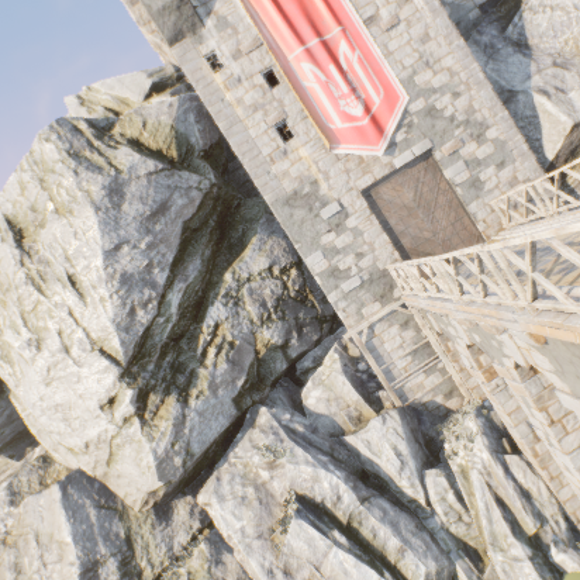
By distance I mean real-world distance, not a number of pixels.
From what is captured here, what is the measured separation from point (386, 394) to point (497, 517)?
516 cm

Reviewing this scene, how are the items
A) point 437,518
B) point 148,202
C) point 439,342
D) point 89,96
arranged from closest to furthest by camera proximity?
point 437,518, point 439,342, point 148,202, point 89,96

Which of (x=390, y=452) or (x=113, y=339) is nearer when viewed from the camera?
(x=390, y=452)

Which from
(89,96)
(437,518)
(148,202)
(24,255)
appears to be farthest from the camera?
(89,96)

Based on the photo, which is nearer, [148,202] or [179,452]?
[179,452]

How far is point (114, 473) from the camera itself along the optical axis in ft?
55.9

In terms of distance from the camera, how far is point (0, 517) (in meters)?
18.3

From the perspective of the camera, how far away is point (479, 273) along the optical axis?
7.17m

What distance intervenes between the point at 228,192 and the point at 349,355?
8.15 m

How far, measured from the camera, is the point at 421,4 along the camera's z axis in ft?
51.6

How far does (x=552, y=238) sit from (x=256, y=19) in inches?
590

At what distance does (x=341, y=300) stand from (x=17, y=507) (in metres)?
14.9

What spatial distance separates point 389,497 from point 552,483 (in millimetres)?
4900

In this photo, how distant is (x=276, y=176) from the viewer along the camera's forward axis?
16083mm

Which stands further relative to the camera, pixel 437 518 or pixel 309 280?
pixel 309 280

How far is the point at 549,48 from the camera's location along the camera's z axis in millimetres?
16483

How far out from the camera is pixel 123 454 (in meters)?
16.4

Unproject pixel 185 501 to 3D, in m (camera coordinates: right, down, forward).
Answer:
(-3.69, 7.61, 16.58)

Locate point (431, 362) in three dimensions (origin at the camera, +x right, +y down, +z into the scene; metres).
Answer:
(5.15, 2.62, 15.88)

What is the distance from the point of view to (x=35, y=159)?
1872cm

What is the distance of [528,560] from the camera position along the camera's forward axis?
11.8m

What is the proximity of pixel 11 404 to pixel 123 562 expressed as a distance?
903 cm

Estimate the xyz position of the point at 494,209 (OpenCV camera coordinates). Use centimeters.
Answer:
(742, -292, 1566)
